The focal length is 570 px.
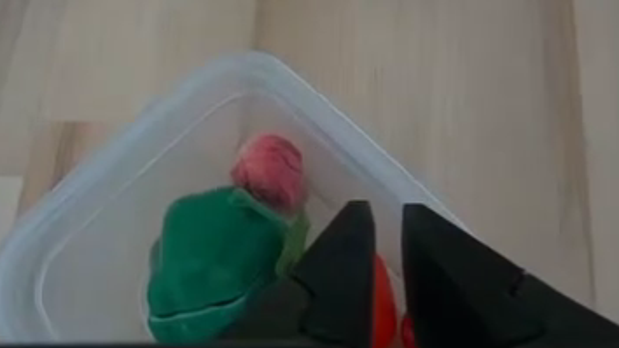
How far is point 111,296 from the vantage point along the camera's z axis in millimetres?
231

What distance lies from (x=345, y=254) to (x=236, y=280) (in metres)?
0.102

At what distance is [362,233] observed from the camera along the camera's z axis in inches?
3.58

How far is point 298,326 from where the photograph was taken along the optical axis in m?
0.063

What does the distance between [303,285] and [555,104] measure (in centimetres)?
19.2

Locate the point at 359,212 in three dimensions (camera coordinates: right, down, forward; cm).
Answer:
(0.9, 0.7, 10.1)

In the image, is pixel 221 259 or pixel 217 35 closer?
pixel 221 259

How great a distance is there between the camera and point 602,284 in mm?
208

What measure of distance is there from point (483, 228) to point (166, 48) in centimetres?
16.1

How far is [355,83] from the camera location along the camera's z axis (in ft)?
0.799

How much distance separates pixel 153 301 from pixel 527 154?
0.151 m

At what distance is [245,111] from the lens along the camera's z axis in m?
0.247

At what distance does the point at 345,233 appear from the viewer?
9.1 centimetres

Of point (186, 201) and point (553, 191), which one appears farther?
point (553, 191)

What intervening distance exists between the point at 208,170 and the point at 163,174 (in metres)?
0.020

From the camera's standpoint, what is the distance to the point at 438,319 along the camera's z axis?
0.268ft

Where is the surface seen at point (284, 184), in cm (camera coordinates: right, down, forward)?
(-0.9, 0.4, 21.0)

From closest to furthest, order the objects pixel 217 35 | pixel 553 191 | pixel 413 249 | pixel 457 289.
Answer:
pixel 457 289 → pixel 413 249 → pixel 553 191 → pixel 217 35

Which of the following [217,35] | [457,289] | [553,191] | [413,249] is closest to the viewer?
[457,289]

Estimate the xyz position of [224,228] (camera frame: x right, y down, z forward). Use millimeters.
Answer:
(-28, 18, 189)

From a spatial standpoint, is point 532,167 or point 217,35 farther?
point 217,35

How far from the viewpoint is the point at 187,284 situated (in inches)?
7.00
